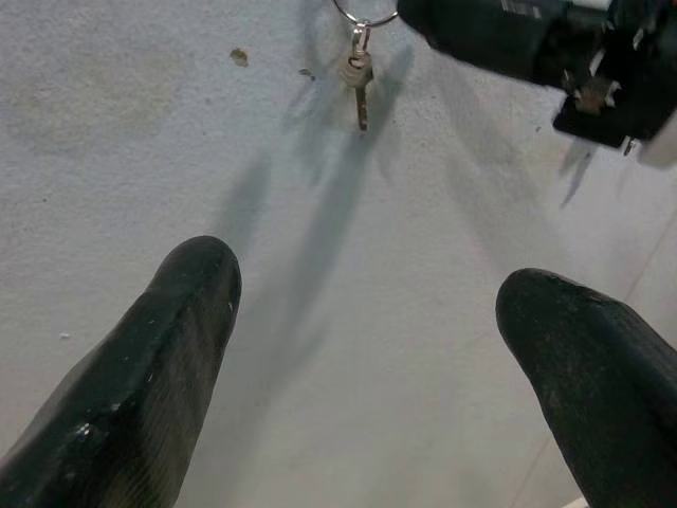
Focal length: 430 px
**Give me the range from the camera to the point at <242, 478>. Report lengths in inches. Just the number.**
14.7

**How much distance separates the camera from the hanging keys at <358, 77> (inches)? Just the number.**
8.9

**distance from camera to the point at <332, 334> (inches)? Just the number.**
12.8

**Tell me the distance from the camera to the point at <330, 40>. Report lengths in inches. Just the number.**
8.3

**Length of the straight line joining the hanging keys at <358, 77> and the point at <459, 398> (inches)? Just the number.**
13.7

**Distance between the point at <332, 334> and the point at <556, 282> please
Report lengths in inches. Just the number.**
9.8

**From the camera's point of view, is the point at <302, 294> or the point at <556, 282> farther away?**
point at <302, 294>

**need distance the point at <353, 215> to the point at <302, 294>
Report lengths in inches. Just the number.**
2.6

